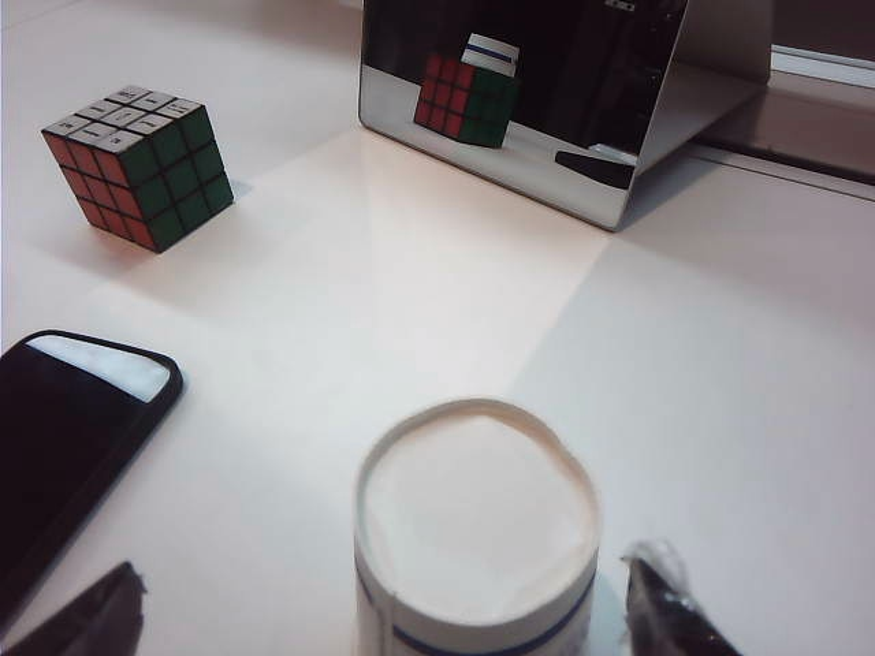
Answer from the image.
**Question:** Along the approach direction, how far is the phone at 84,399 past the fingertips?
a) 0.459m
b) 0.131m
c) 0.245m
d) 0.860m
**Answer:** b

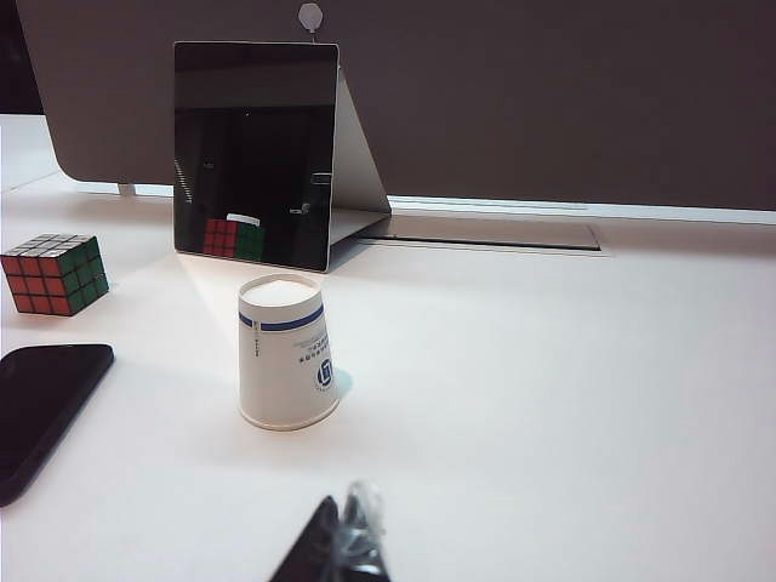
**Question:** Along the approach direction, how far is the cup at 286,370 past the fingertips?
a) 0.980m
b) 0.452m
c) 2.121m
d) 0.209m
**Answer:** d

